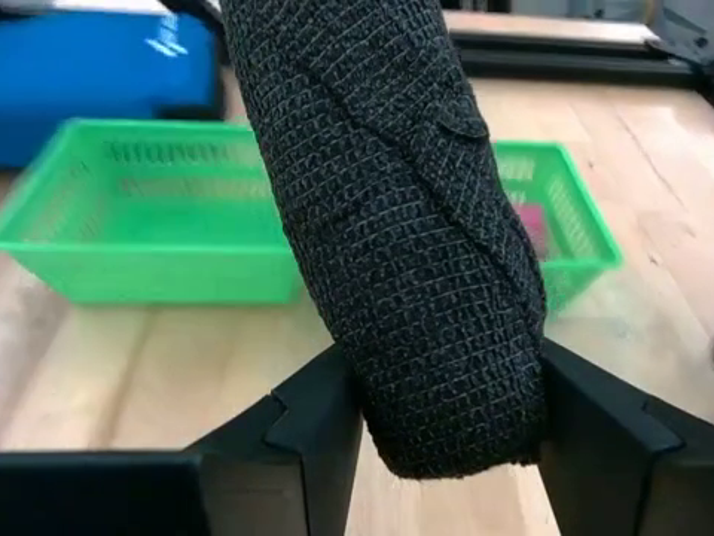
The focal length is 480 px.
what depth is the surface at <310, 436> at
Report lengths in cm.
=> 6.2 centimeters
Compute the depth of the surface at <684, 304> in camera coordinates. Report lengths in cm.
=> 28.8 centimeters
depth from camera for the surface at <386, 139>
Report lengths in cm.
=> 8.3 centimeters
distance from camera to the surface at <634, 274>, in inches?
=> 12.0 inches
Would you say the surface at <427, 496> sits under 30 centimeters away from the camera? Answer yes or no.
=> Yes
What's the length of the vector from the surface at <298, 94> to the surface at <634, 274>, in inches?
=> 11.7 inches
